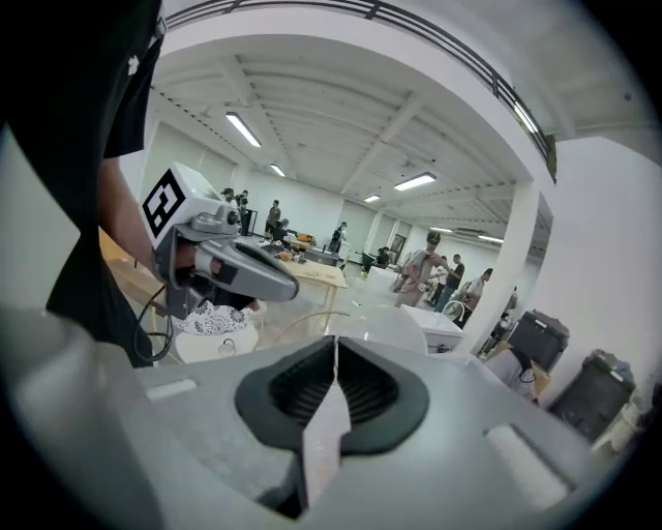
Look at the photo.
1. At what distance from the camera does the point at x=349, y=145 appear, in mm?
That's 2365 millimeters.
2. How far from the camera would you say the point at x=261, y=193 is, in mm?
The camera is 4998 millimeters from the point at x=261, y=193.
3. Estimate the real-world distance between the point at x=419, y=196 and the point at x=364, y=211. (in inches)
That's roughly 79.3 inches.
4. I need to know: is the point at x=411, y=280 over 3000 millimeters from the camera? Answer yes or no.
No
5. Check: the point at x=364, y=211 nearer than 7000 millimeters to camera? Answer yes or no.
Yes
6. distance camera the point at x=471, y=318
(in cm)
Close to 137.7 centimeters.
